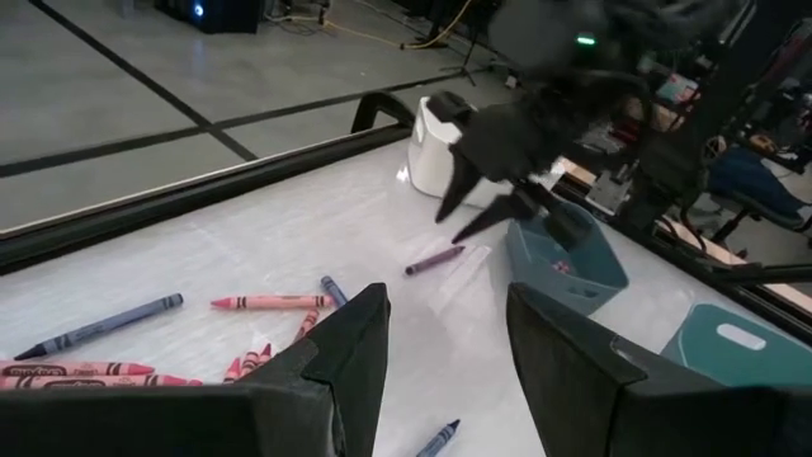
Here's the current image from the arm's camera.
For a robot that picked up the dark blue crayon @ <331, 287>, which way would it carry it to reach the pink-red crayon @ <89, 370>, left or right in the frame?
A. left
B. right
A.
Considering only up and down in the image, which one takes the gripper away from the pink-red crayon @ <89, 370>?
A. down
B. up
B.
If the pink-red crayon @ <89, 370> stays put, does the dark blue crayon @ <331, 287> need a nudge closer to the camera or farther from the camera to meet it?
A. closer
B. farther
A.
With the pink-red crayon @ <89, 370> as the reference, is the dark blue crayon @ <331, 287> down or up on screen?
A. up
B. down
A.
